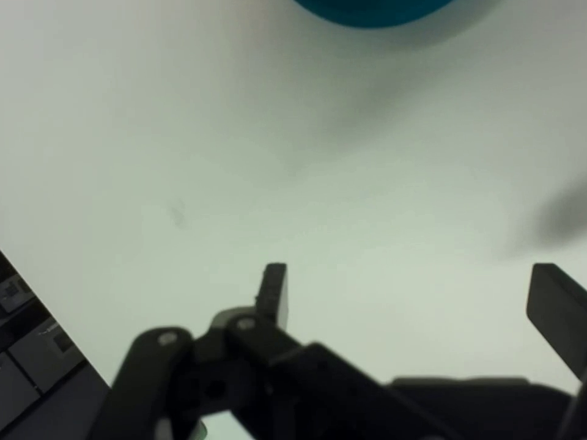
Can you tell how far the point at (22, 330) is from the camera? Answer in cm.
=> 193.0 cm.
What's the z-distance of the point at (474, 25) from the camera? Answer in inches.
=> 5.8 in.
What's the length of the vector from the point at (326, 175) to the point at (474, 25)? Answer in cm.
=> 8.7 cm.
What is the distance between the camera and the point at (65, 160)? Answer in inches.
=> 11.9 in.
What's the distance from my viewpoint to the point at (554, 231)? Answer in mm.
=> 168 mm.
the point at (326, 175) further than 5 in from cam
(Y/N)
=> Y.
